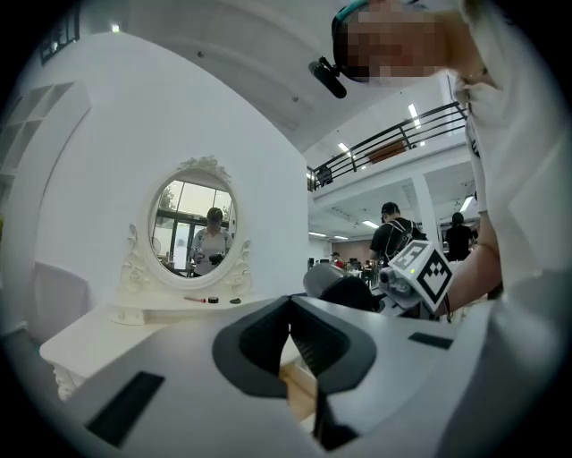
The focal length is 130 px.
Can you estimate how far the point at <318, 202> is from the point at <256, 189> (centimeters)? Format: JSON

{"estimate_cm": 286.9}

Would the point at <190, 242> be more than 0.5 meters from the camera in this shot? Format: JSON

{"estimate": true}

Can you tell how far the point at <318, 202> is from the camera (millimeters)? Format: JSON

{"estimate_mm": 3491}

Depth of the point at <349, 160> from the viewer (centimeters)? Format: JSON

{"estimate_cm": 312.7}

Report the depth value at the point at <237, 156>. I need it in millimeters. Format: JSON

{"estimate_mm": 787}

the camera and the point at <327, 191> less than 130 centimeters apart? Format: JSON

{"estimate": false}

